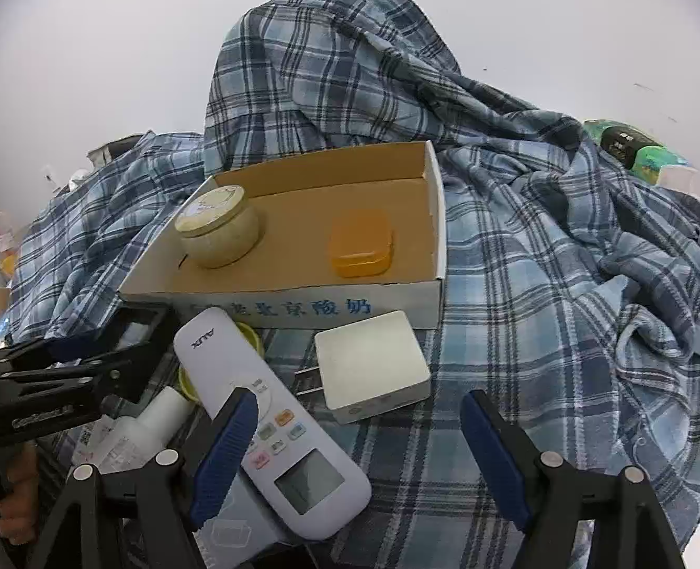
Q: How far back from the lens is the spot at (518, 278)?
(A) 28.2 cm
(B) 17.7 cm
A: (B) 17.7 cm
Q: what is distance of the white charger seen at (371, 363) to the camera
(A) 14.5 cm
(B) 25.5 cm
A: (A) 14.5 cm
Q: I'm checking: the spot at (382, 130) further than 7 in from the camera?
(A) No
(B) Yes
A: (B) Yes
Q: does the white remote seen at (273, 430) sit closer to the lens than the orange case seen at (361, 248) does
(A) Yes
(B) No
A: (A) Yes
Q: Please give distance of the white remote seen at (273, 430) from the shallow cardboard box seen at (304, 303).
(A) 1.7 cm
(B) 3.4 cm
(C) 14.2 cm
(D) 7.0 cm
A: (D) 7.0 cm
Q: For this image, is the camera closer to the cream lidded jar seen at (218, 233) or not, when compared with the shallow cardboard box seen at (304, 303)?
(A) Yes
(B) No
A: (B) No
